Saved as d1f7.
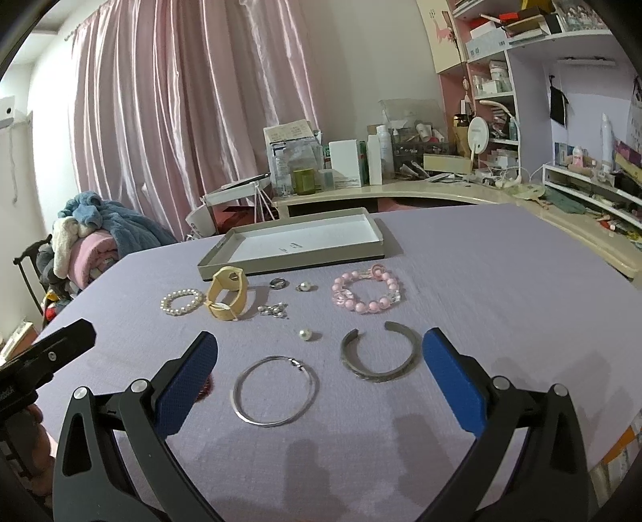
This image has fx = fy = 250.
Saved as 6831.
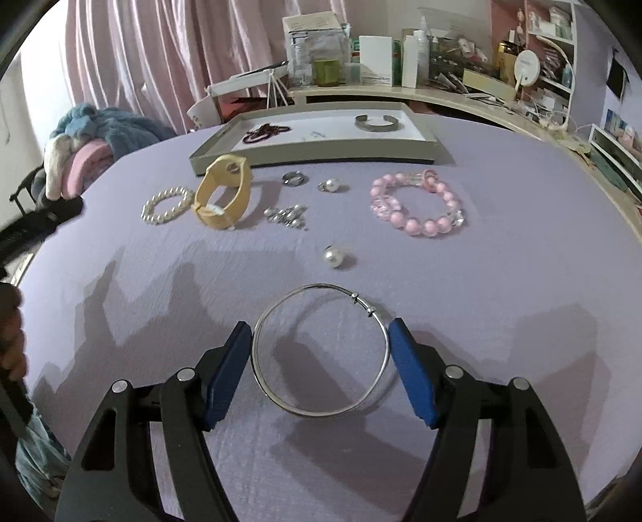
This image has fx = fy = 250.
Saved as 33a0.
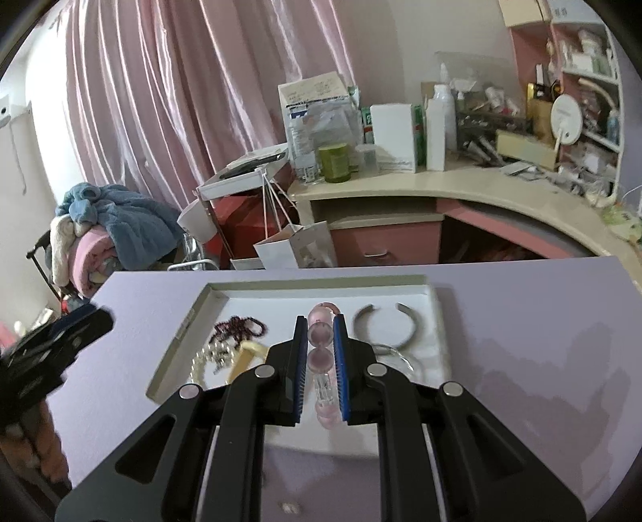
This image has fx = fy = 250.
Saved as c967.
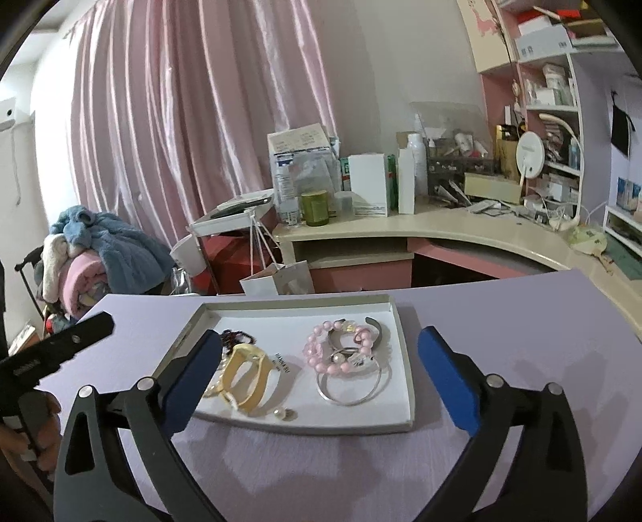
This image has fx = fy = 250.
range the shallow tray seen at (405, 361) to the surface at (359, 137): 0.913 m
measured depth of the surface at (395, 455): 0.155 m
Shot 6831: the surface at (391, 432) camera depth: 0.093 m
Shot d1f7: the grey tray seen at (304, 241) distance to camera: 0.456 m
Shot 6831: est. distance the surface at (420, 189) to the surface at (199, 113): 0.697 m
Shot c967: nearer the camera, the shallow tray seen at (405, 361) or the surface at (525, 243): the shallow tray seen at (405, 361)
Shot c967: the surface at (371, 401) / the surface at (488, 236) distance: 0.517 m
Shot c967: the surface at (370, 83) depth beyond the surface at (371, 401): 0.588 m
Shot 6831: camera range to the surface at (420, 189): 0.209 m
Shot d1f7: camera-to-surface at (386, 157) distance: 1.010 m
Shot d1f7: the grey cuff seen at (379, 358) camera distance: 0.197 m
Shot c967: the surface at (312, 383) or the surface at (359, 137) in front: the surface at (312, 383)
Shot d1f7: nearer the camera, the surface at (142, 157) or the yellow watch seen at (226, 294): the yellow watch seen at (226, 294)
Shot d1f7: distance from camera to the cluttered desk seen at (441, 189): 0.760 m
